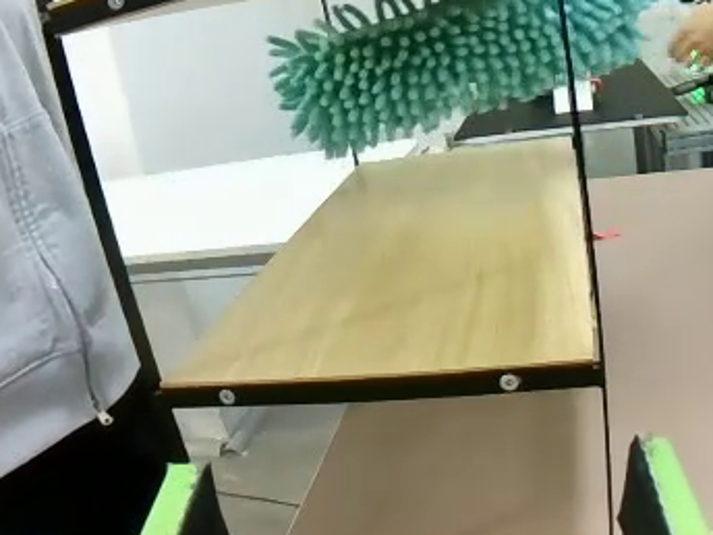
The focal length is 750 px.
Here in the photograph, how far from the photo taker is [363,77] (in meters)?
0.52

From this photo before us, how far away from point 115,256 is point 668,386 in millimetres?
414

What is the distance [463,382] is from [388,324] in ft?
0.21

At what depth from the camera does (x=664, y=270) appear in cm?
71.7

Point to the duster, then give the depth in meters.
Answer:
(457, 48), 0.505 meters

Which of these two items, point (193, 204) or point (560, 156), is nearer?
point (560, 156)

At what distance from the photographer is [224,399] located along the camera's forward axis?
1.096 feet

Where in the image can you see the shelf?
(421, 262)

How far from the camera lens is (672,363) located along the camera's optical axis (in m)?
0.56

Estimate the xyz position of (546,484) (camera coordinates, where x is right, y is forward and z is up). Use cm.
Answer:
(12.2, 46.3, -14.1)

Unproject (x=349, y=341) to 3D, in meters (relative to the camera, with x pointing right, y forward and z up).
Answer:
(-0.003, 0.348, -0.034)

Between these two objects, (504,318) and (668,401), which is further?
(668,401)

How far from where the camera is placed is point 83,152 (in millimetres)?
307

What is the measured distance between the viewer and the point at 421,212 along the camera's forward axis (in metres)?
0.51

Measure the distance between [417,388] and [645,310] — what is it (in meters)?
0.42

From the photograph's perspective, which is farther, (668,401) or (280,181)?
(280,181)

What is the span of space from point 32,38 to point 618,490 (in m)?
0.62

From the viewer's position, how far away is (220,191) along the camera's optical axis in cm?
141.7

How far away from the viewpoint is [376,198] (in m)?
0.57
